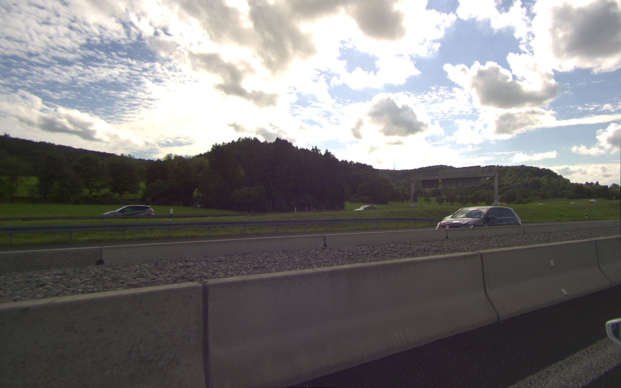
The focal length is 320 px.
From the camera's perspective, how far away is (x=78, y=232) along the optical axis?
16807 millimetres

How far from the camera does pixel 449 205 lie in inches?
1579

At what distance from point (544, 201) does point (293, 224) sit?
5781 centimetres

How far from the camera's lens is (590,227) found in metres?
10.8

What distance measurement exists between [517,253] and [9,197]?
82922 millimetres

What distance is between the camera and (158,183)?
79657 millimetres

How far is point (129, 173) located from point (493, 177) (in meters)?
83.2

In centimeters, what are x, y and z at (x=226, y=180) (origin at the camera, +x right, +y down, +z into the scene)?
(-2135, -380, 7837)

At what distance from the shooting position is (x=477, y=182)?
65.9 meters

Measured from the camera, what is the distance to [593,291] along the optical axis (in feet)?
17.6

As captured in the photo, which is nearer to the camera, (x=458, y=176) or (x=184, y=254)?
(x=184, y=254)

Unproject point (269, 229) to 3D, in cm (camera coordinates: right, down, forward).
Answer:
(-255, 191, 1893)

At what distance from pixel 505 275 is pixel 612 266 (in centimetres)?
360

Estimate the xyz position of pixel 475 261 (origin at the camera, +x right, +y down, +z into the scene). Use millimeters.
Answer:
(2116, 818, 4145)

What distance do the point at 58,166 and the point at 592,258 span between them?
80780mm

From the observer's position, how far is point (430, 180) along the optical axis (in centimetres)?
7501

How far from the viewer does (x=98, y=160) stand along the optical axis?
73531 millimetres

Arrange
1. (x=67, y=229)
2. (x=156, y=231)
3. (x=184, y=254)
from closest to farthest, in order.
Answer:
(x=184, y=254), (x=67, y=229), (x=156, y=231)

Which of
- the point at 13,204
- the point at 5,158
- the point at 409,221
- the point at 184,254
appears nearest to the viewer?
the point at 184,254

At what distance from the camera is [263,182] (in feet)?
250

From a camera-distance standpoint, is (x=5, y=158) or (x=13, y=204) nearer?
(x=13, y=204)

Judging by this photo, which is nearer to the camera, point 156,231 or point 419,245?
point 419,245

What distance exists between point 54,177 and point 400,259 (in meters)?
77.4
